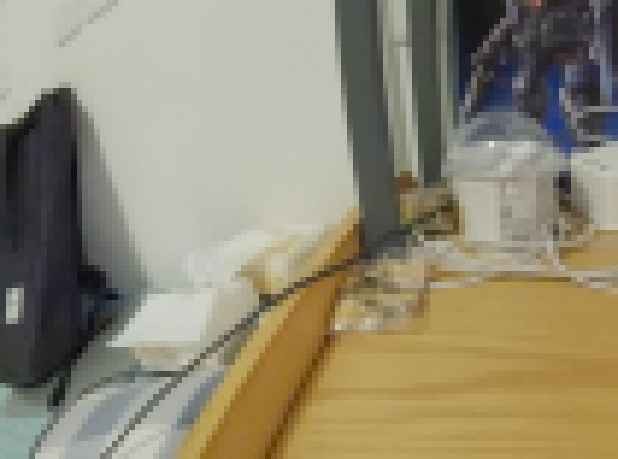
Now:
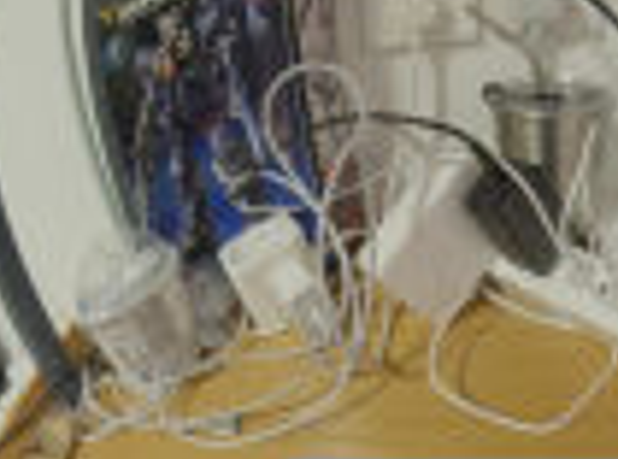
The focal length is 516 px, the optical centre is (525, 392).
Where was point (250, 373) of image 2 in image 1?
[612, 253]
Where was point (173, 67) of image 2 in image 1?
[543, 2]
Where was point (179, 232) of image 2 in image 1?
hidden
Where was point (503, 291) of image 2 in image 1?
out of view
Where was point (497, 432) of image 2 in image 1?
out of view
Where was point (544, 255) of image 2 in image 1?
out of view
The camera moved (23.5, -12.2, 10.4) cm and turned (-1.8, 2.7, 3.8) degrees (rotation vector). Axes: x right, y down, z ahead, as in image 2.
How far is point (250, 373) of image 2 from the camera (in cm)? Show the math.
Same point in image 1: (612, 253)
Lens distortion: too large to triangulate
Depth by eye ≈ 31.2 cm
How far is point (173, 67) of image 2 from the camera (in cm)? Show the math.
Same point in image 1: (543, 2)
Lens distortion: too large to triangulate
Depth by eye ≈ 24.8 cm
